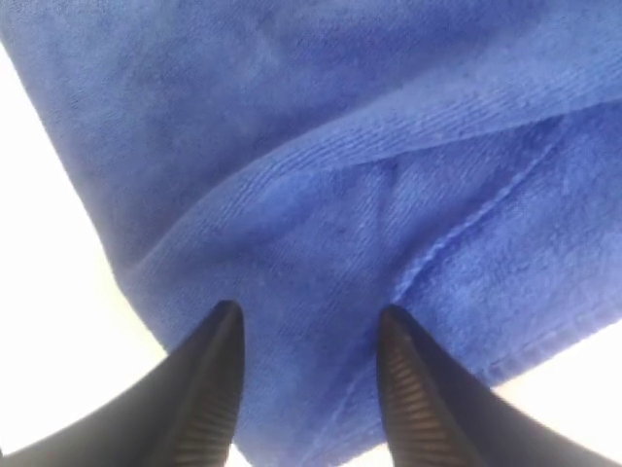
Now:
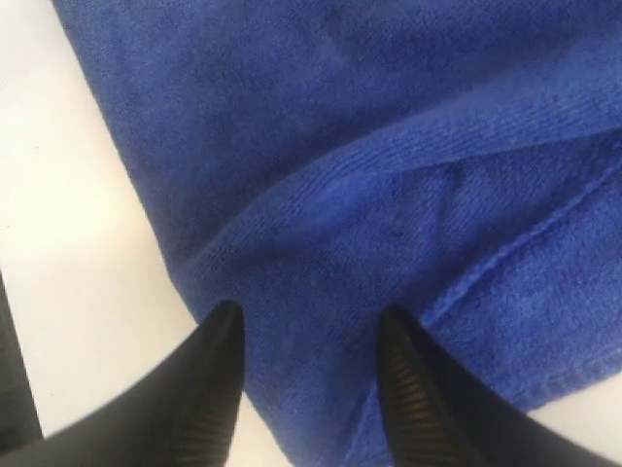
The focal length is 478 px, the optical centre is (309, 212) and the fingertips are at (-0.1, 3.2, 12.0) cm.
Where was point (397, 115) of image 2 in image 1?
[331, 114]
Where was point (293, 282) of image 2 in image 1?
[241, 283]
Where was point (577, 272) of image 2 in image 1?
[511, 260]
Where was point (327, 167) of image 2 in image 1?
[265, 167]
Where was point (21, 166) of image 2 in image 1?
out of view
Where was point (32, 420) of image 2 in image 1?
out of view
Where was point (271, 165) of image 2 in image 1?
[213, 167]
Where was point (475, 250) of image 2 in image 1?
[415, 243]
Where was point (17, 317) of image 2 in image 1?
out of view
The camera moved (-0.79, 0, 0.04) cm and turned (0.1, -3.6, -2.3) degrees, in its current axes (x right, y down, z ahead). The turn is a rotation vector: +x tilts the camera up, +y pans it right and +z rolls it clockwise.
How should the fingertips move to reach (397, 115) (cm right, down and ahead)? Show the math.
Match in image 1: (331, 114)
Lens distortion: small
Without the rotation = (331, 114) rotated by (-0.1, 3.6, 2.3) degrees = (365, 116)
Disparity in x = 365 - 397 = -32 px
Pixels from centre = 365 - 309 = 56 px
Depth = (focal length * move right - pixels from centre * move ahead) / disparity = (478 * (-0.79) - 56 * 0.04) / (-32) = (-377.62 - 2.24) / (-32) = -379.86 / (-32) = 11.9 cm
Right of the camera = (x - centre x) * depth / focal length = (397 - 309) * 11.9 / 478 = 2.2 cm
Down from the camera = (y - centre y) * depth / focal length = (115 - 212) * 11.9 / 478 = -2.4 cm
Offset = (right, down, depth) - fingertips = (2.2, -2.4, 11.9) - (-0.1, 3.2, 12.0) = (2.3, -5.6, -0.1) cm
Between the fingers? no
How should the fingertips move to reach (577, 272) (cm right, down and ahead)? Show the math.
Match in image 1: (511, 260)
Lens distortion: small
Without the rotation = (511, 260) rotated by (-0.1, 3.6, 2.3) degrees = (545, 271)
Disparity in x = 545 - 577 = -32 px
Pixels from centre = 545 - 309 = 236 px
Depth = (focal length * move right - pixels from centre * move ahead) / disparity = (478 * (-0.79) - 236 * 0.04) / (-32) = (-377.62 - 9.44) / (-32) = -387.06 / (-32) = 12.1 cm
Right of the camera = (x - centre x) * depth / focal length = (577 - 309) * 12.1 / 478 = 6.8 cm
Down from the camera = (y - centre y) * depth / focal length = (272 - 212) * 12.1 / 478 = 1.5 cm
Offset = (right, down, depth) - fingertips = (6.8, 1.5, 12.1) - (-0.1, 3.2, 12.0) = (6.9, -1.7, 0.1) cm
Between the fingers? no
